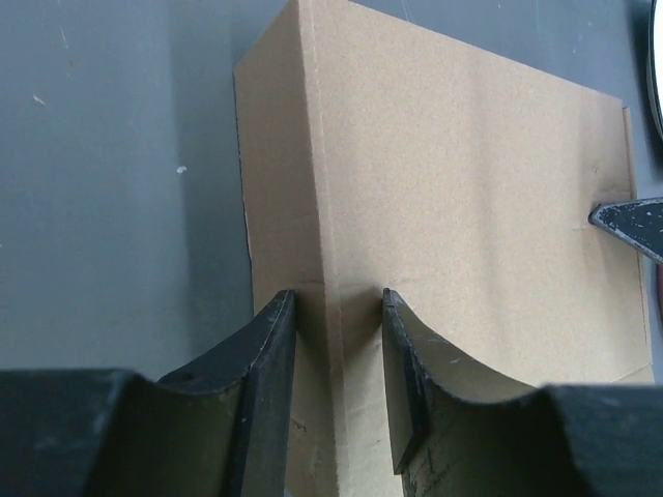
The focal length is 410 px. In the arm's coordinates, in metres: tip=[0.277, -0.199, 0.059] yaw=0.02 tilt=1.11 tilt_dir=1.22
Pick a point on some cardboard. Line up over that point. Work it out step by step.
Cardboard: pixel (420, 165)
Where the gripper would land: (339, 301)
Offset right in the picture ~ 0.032 m
Offset up in the picture ~ 0.054 m
Picture right, in the arm's axes = (cos(yaw), sin(yaw)) = (cos(0.02), sin(0.02)) = (1.000, 0.020)
Picture up, in the arm's axes = (-sin(yaw), cos(yaw)) = (-0.020, 1.000)
Move = offset right * picture right + offset up * picture up = 0.032 * (1.000, 0.020) + 0.054 * (-0.020, 1.000) = (0.031, 0.055) m
Goal = tip + move = (0.277, -0.199) + (0.031, 0.055) = (0.308, -0.144) m
Length of the move = sqrt(0.031**2 + 0.055**2) = 0.063 m
Lined up before the move (within 0.02 m)? 0.063 >= 0.02, so no
